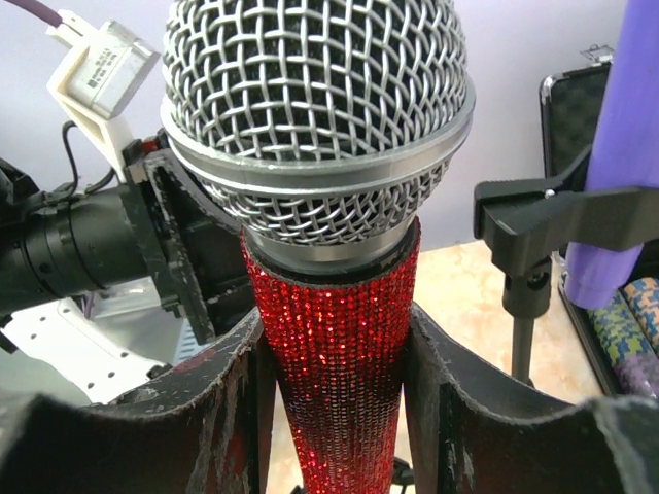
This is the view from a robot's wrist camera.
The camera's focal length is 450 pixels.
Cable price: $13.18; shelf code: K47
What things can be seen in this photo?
A microphone with a sparkly red handle, a purple cylinder in a black holder, black gripper fingers, and some black and white equipment.
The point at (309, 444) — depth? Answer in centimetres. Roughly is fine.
Approx. 13 centimeters.
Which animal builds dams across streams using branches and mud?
A beaver
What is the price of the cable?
$13.18
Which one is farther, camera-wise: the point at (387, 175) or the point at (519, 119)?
The point at (519, 119).
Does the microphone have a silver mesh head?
Yes, it does.
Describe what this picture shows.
A microphone with a silver mesh head and a glittery red handle stands upright between black gripper fingers, with a purple cylinder in a black holder to the right and black equipment to the left.
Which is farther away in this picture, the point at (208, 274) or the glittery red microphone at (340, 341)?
The point at (208, 274).
